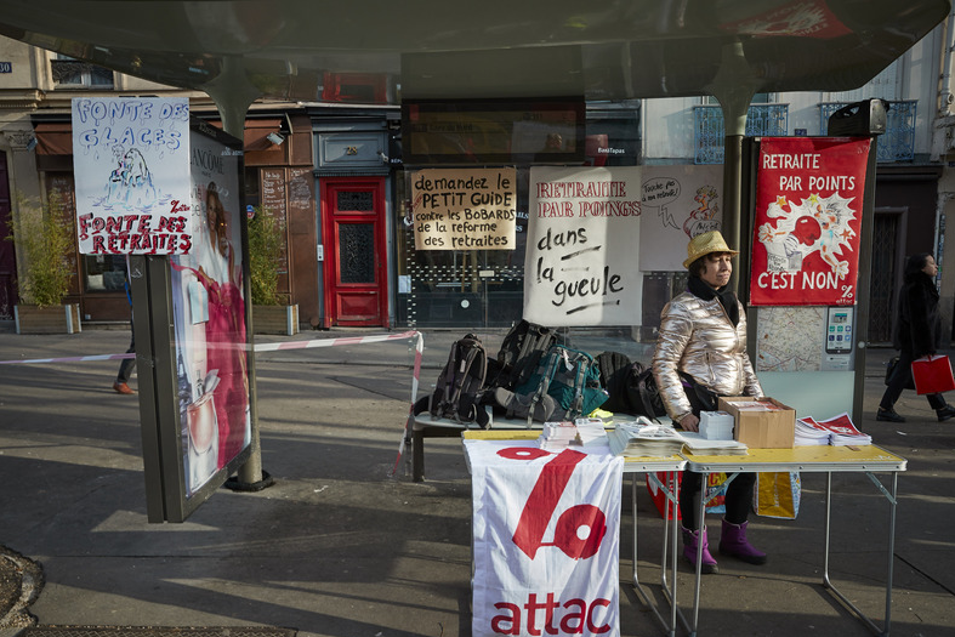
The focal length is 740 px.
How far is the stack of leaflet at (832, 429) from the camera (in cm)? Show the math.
Edge pixels: (794, 435), (870, 436)
Actual span: about 38.0 cm
Apparent span = sqrt((870 - 794)^2 + (436 - 435)^2) = 76 px
Depth = focal length * actual span / apparent span = 740 * 38.0 / 76 = 370.0 cm
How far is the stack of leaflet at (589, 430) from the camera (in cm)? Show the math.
Edge pixels: (576, 432), (606, 432)
Actual span: about 15.6 cm
Apparent span = 606 - 576 = 30 px
Depth = focal length * actual span / apparent span = 740 * 15.6 / 30 = 384.8 cm
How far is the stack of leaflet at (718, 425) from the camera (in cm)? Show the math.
Edge pixels: (698, 425), (733, 425)
Actual span: about 17.4 cm
Apparent span = 733 - 698 = 35 px
Depth = focal length * actual span / apparent span = 740 * 17.4 / 35 = 367.9 cm
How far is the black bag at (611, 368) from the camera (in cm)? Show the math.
Edge pixels: (626, 355), (601, 385)
Actual span: about 28.2 cm
Apparent span = sqrt((626 - 601)^2 + (385 - 355)^2) = 39 px
Depth = focal length * actual span / apparent span = 740 * 28.2 / 39 = 535.1 cm
